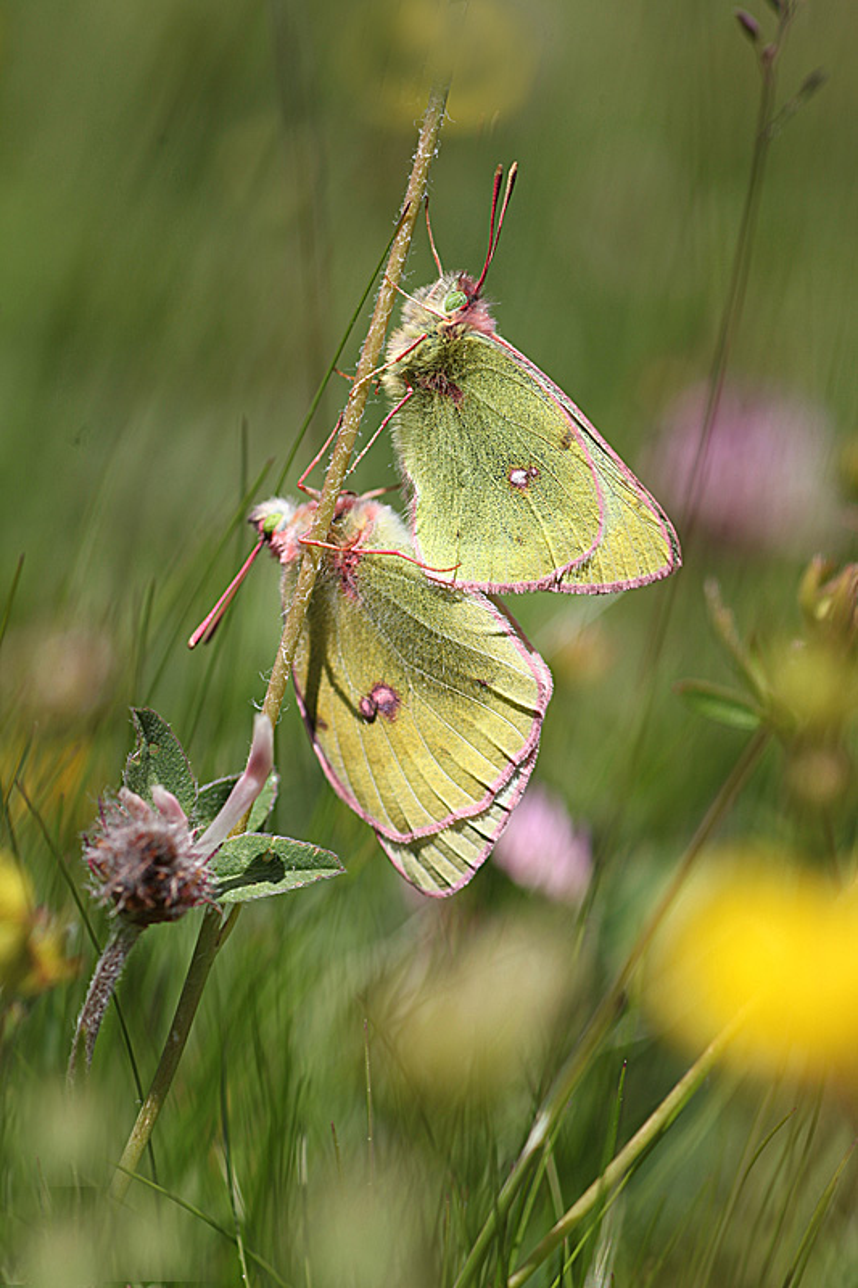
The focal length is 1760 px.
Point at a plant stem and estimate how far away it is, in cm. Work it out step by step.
Location: (295, 615)
Edges: (118, 1195), (448, 76)
Size in the image = sqrt((448 - 118)^2 + (1195 - 76)^2) = 1167 px
Actual size: about 7.3 cm
Distance from the camera = focal length * actual size / size in the image = 1760 * 7.3 / 1167 = 11.0 cm
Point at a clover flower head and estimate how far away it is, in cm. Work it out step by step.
Location: (166, 844)
Edges: (100, 900), (272, 752)
Size in the image = sqrt((272 - 100)^2 + (900 - 752)^2) = 227 px
Actual size: about 1.4 cm
Distance from the camera = focal length * actual size / size in the image = 1760 * 1.4 / 227 = 10.9 cm
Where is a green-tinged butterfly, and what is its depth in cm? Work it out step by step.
Location: (509, 456)
Edges: (406, 301), (599, 591)
Size in the image = sqrt((599 - 406)^2 + (591 - 301)^2) = 348 px
Actual size: about 2.8 cm
Distance from the camera = focal length * actual size / size in the image = 1760 * 2.8 / 348 = 14.2 cm
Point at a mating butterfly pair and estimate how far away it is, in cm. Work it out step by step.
Location: (430, 638)
Edges: (398, 863), (514, 168)
Size in the image = sqrt((514 - 398)^2 + (863 - 168)^2) = 705 px
Actual size: about 5.6 cm
Distance from the camera = focal length * actual size / size in the image = 1760 * 5.6 / 705 = 14.0 cm
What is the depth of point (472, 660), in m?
0.144
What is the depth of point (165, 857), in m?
0.106
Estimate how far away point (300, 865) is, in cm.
11.0
